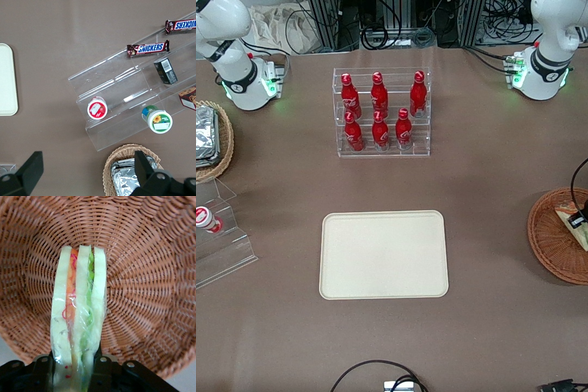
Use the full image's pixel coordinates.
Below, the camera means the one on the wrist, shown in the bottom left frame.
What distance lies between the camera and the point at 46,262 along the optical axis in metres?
0.23

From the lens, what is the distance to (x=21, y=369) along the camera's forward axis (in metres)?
0.10

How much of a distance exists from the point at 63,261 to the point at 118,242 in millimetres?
93

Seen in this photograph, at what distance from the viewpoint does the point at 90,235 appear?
0.21 meters

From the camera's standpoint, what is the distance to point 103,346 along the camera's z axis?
252 millimetres

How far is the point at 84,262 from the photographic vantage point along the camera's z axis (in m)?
0.15

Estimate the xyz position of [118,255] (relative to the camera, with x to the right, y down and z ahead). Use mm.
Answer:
(27, -51, 214)

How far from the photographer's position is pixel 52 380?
11.3 centimetres

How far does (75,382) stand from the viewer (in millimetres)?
122

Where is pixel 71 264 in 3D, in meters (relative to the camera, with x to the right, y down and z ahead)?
(-0.025, -0.027, 0.146)

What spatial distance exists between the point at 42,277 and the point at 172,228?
0.18 metres

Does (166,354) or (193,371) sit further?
(193,371)

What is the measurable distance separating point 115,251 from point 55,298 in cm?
11.6

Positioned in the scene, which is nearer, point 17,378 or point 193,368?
point 17,378

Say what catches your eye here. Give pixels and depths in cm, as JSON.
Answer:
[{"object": "sandwich", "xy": [77, 318], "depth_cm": 13.1}]

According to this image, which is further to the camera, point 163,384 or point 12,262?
point 12,262

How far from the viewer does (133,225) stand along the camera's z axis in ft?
0.66

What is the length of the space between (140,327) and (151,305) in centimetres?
3.8
